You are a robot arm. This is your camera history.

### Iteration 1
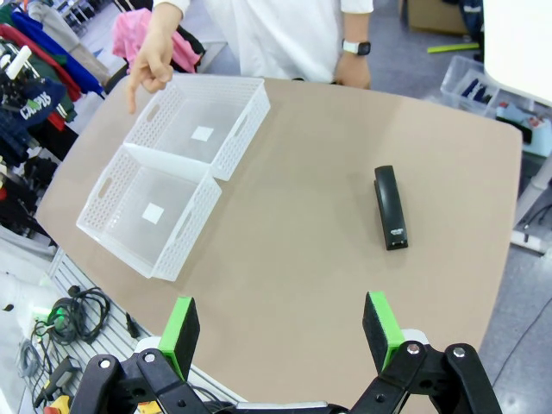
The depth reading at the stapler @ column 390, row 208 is 16.5 in.
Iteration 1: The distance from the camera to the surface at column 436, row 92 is 62.0 in.

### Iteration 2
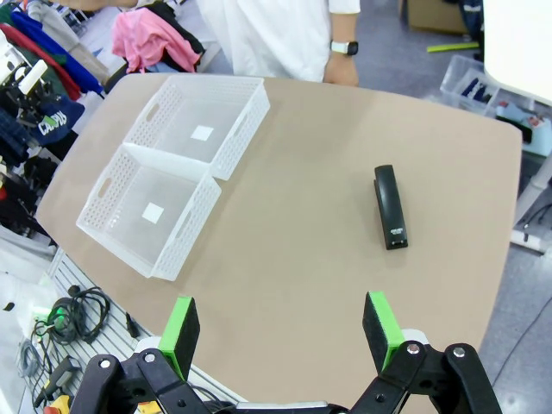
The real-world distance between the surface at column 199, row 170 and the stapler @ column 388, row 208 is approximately 13.0 in.
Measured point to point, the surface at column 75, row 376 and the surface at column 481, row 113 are 82.4 in apart.

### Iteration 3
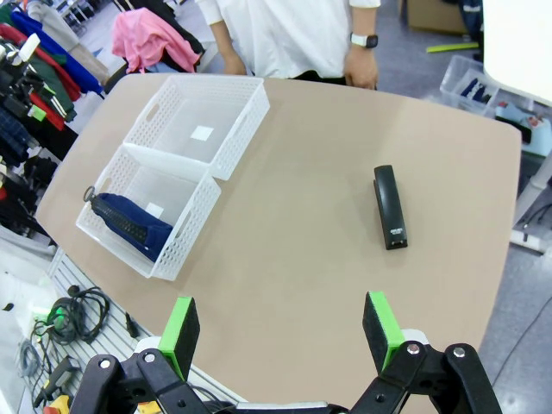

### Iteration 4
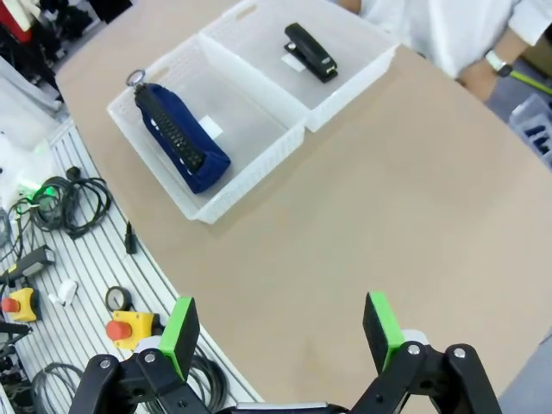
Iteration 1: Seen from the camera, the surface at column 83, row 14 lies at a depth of 165.9 in.

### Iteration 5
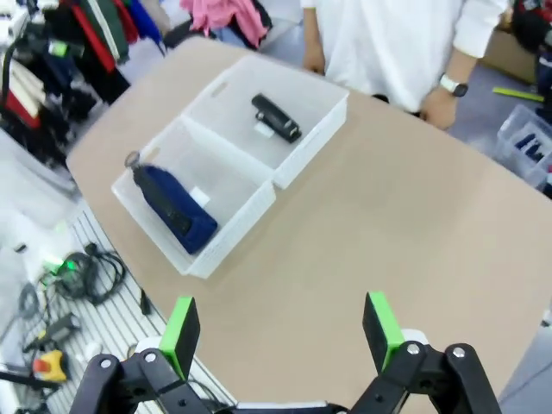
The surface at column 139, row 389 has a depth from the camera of 3.5 in.
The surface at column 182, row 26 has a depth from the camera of 80.8 in.
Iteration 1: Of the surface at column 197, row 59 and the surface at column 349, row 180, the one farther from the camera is the surface at column 197, row 59.
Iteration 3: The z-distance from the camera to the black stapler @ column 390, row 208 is 16.5 in.
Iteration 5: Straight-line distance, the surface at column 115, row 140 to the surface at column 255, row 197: 21.7 in.
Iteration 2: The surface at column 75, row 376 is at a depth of 26.5 in.
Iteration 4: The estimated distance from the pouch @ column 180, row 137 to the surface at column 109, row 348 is 19.0 in.
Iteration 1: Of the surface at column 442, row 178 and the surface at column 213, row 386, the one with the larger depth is the surface at column 213, row 386.
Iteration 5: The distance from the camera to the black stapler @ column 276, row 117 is 23.2 in.
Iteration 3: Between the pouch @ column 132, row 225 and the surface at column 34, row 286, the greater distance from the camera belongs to the surface at column 34, row 286.
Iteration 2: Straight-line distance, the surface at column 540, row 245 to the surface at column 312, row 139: 50.9 in.
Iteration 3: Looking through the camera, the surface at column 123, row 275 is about 23.1 in away.
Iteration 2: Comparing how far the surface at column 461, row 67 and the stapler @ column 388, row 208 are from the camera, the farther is the surface at column 461, row 67.
